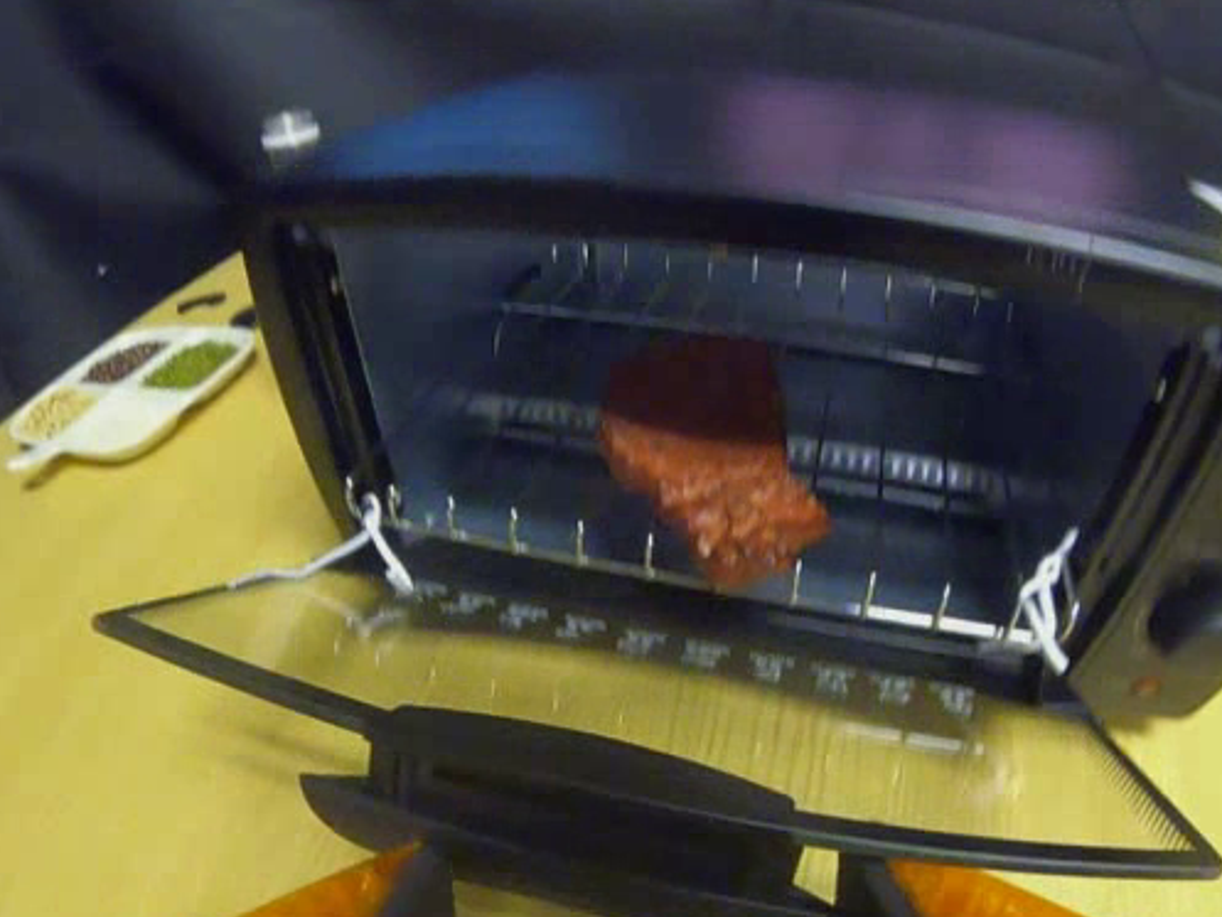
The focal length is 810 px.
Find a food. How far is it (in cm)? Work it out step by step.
Pixel: (692, 409)
Opposite edges: (631, 490), (782, 437)
Apparent size = √((782 − 631)² + (490 − 437)²) = 160 px
Real size ≈ 5.1 cm
Distance = focal length × real size ÷ apparent size = 810 × 5.1 ÷ 160 = 25.8 cm
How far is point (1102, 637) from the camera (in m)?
0.20
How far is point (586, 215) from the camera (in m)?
0.16
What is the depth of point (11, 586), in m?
0.32
